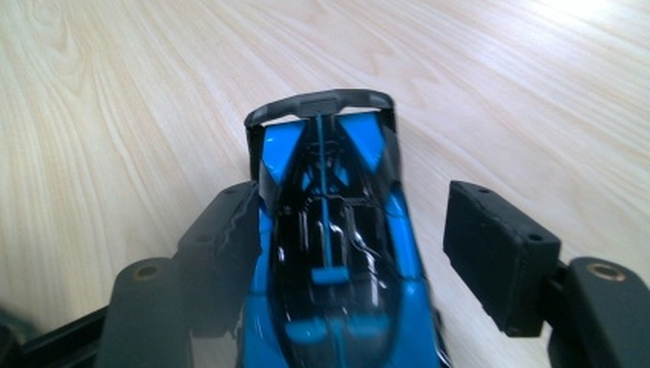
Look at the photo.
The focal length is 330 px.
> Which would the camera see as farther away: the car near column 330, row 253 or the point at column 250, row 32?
The point at column 250, row 32.
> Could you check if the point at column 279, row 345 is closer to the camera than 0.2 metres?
Yes.
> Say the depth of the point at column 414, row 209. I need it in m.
0.154 metres.
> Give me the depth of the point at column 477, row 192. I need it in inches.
3.5 inches.
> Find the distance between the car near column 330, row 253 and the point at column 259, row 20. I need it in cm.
22.2 centimetres.
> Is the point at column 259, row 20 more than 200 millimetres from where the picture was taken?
Yes.
